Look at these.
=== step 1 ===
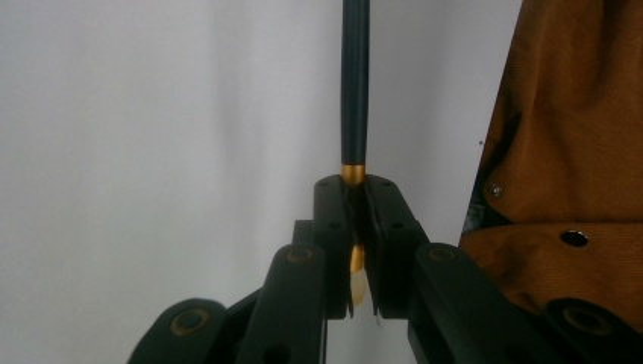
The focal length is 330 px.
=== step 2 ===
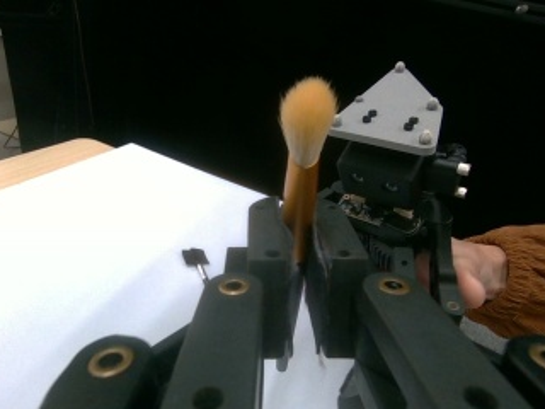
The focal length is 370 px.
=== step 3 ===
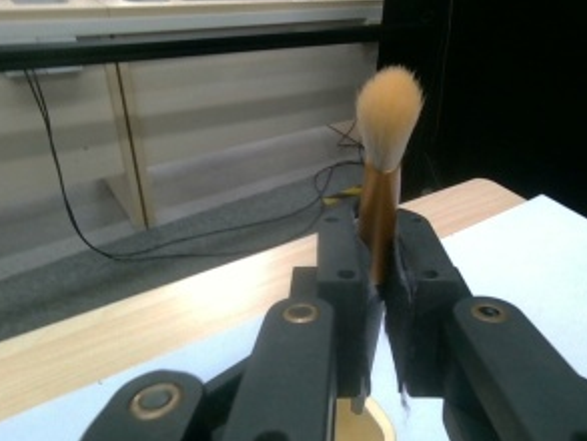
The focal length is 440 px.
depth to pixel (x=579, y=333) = 39.8 cm
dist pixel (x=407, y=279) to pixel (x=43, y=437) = 33.0 cm
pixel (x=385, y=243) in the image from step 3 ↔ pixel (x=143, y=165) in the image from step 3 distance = 147.8 cm
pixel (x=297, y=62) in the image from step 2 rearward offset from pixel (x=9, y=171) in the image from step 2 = 48.8 cm
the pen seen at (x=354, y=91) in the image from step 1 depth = 8.0 cm
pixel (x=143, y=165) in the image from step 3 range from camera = 146.7 cm
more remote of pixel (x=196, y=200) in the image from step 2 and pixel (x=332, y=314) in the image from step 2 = Pixel (x=196, y=200) in the image from step 2
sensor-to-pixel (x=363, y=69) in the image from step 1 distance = 7.9 cm
